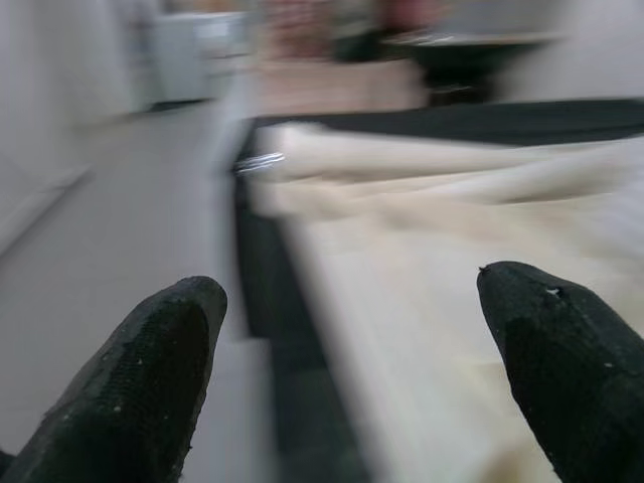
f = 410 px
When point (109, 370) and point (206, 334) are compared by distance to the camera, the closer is point (109, 370).
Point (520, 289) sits 8cm from the camera.
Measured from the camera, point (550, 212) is 38cm away.
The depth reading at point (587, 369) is 6cm.
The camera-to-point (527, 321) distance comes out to 8cm.
